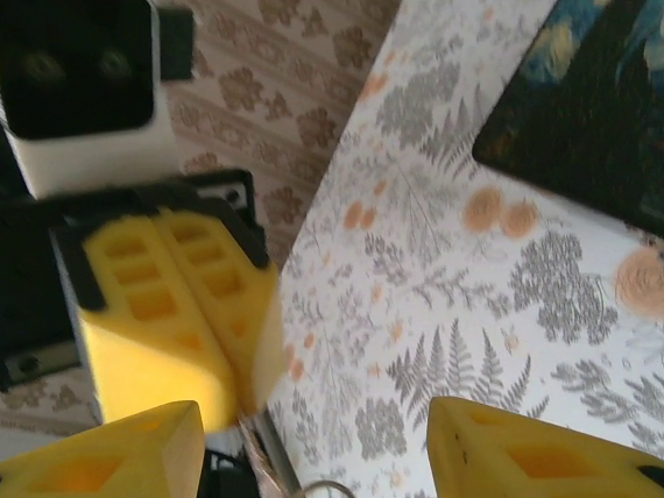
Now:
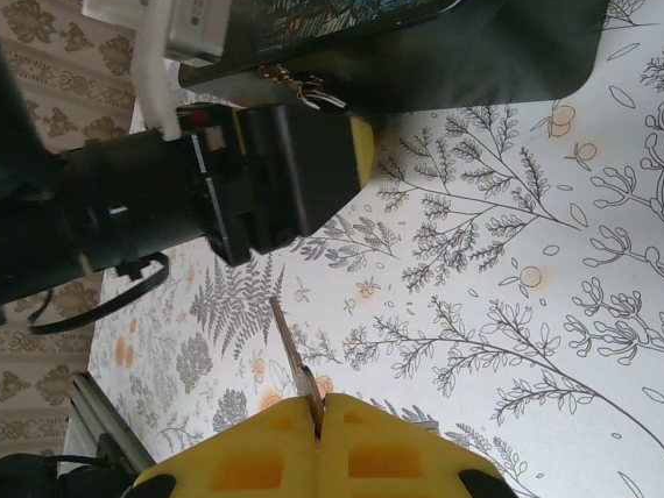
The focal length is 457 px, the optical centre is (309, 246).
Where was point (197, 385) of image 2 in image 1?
[379, 458]
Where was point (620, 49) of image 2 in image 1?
out of view
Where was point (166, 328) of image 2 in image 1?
[350, 369]
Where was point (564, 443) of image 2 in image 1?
out of view
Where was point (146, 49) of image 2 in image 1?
moved
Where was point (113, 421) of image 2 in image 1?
[265, 423]
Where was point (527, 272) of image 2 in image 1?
out of view
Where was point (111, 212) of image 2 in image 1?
moved
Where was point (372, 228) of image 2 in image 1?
out of view
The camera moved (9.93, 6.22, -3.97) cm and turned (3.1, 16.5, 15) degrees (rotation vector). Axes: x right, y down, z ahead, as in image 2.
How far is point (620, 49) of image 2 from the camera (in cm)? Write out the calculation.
Same point in image 1: out of view, so can't triangulate
Depth ≈ 17.7 cm
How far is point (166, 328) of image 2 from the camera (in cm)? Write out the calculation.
Same point in image 1: (350, 369)
Lens distortion: small
Without the rotation = (350, 369) rotated by (-3.1, -16.5, -15) degrees = (253, 399)
Shift in x = 253 − 166 = 87 px
Pixels from centre = 253 − 309 = -56 px
Depth = (focal length × move right − pixels from centre × move ahead) ÷ shift = (457 × 9.93 − (-56) × (-3.97)) ÷ 87 = (4538.01 − 222.32) ÷ 87 = 4315.69 ÷ 87 = 49.6 cm
